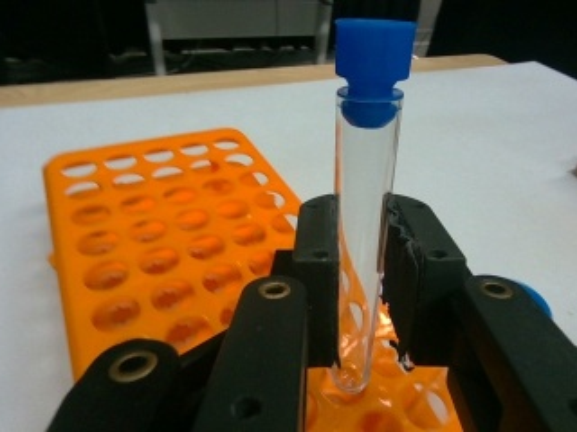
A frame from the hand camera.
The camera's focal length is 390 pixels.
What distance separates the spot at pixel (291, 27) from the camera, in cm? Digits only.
184.0
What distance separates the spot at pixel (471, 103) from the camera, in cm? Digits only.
48.8
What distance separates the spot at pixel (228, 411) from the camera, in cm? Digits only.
4.9
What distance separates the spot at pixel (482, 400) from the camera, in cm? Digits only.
6.5
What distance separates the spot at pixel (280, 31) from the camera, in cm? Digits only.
184.2
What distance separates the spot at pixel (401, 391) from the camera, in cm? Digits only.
14.7
